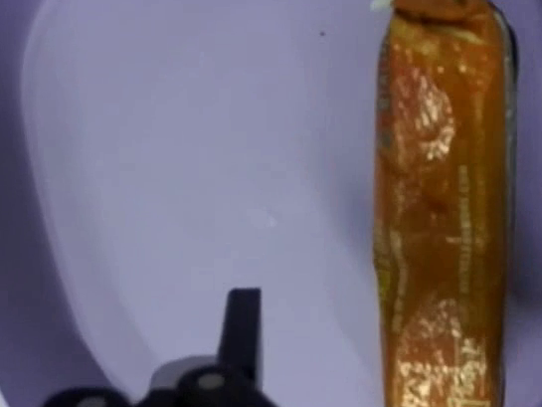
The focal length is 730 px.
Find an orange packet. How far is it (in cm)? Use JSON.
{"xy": [442, 222], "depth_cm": 16.0}
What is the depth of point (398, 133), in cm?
15.7
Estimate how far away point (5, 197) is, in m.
0.216
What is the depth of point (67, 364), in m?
0.230
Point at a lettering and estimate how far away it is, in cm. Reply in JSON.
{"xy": [469, 381], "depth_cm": 17.1}
